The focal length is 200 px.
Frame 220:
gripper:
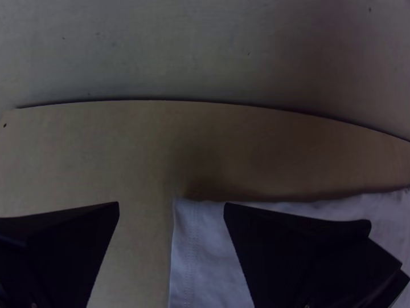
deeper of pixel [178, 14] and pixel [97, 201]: Pixel [97, 201].
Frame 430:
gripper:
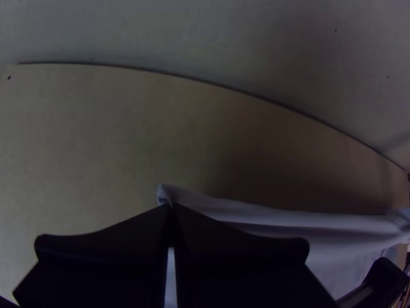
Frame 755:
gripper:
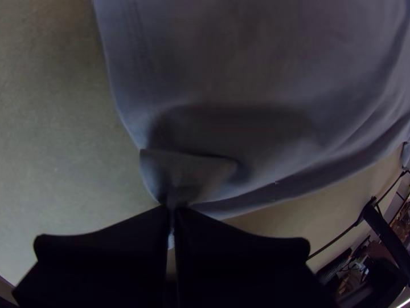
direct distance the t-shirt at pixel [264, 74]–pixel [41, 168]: 136 mm.
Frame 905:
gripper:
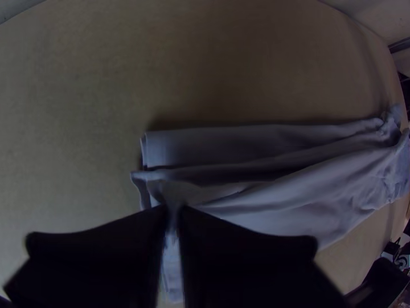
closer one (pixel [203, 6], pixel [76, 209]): Pixel [76, 209].
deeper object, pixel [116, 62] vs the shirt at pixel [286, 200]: The shirt at pixel [286, 200].
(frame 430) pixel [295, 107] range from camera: 304 mm.
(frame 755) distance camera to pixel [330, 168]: 148 mm.
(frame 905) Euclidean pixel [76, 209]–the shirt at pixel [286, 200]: 213 mm.
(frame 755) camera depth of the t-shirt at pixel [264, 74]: 93 mm.
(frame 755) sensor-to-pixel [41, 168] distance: 87 mm.
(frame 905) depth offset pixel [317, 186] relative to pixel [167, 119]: 28 mm.
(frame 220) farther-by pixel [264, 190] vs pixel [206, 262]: 30 mm.
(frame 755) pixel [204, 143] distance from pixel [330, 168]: 122 mm.
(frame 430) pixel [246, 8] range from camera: 160 mm.
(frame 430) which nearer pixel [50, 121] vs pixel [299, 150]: Pixel [50, 121].
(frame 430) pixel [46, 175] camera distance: 157 mm.
